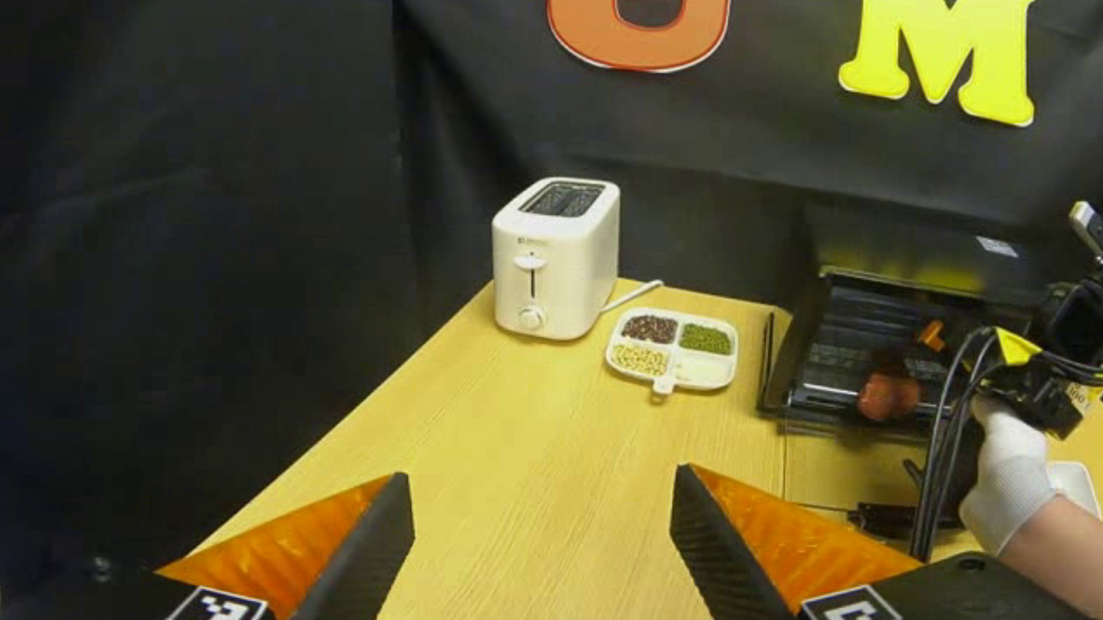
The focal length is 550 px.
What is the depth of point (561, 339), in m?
0.644
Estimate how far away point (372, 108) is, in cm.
76.5
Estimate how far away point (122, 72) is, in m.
0.491
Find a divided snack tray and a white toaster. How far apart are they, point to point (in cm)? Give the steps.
Divided snack tray: at (667, 344), depth ≈ 63.4 cm
White toaster: at (560, 217), depth ≈ 61.5 cm
Difference in the image plane ≈ 21.0 cm
Depth difference = 63.4 - 61.5 = 1.9 cm
Straight-line distance = sqrt(difference in the image plane^2 + depth difference^2) = sqrt(21.0^2 + 1.9^2) = 21.1 cm
